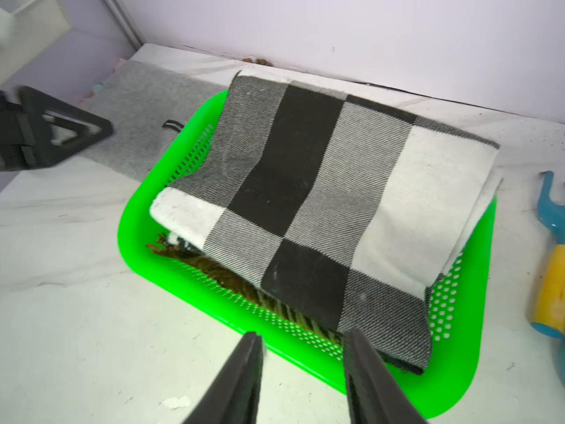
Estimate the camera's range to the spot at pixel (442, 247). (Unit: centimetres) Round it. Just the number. 21
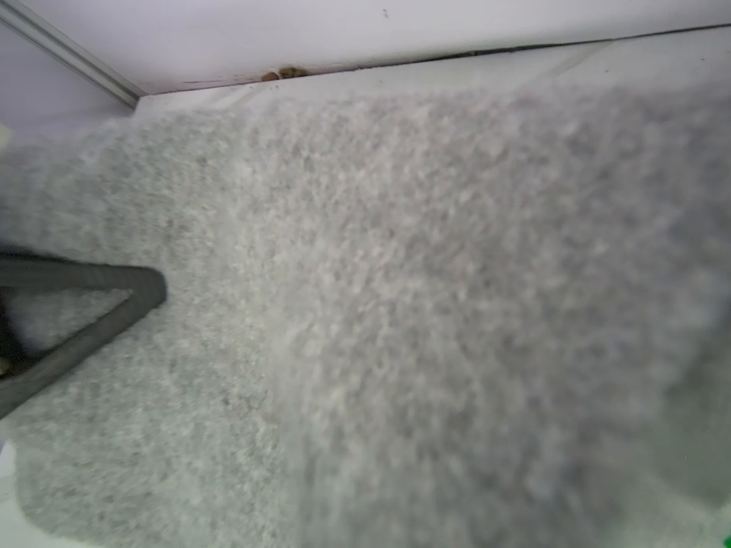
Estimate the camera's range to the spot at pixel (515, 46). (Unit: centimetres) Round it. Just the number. 27
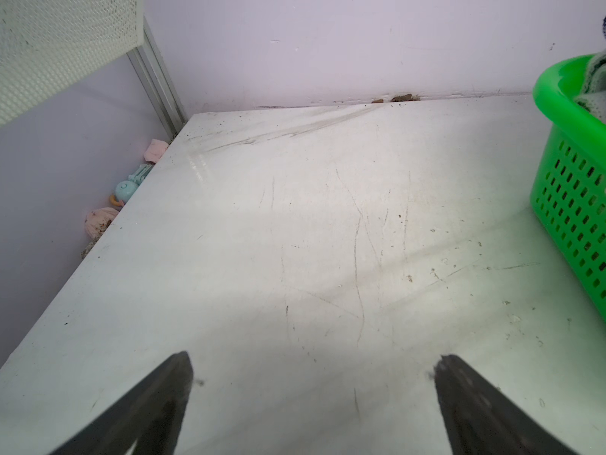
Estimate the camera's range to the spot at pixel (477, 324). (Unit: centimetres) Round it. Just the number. 16
